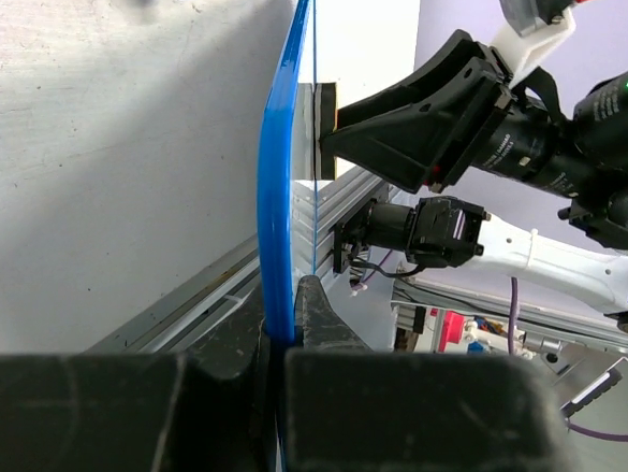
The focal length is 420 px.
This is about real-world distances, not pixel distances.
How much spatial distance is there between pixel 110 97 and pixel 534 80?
259 mm

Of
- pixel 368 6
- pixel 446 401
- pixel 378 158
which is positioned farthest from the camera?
pixel 368 6

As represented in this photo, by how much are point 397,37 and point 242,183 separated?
0.407 metres

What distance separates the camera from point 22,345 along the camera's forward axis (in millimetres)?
173

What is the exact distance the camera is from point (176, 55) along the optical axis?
8.70 inches

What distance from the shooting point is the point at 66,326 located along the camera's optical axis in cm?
19.1

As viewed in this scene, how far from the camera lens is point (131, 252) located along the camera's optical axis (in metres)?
0.219

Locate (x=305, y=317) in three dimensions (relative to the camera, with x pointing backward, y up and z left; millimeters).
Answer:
(-102, -20, 2)

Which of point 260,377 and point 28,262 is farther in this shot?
point 28,262

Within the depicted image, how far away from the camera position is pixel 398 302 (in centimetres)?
92.4

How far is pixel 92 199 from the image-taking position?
191 millimetres

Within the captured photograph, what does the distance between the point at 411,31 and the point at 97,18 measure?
1.890ft

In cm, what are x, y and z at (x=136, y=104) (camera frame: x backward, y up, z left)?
(-20.3, 6.4, 8.7)

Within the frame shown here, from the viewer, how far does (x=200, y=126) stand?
0.818 feet

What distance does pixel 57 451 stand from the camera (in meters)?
0.030

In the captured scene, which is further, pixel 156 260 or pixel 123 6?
pixel 156 260

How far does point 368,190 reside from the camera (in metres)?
0.580

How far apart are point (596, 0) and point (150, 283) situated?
2.397ft

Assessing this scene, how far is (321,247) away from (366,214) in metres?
0.124

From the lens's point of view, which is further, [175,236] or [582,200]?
[582,200]

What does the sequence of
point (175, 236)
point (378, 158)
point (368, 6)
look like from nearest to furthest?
point (175, 236), point (378, 158), point (368, 6)

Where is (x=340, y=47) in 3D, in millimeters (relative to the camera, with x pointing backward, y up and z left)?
(-414, 185, -26)

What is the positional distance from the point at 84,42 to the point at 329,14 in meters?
0.258
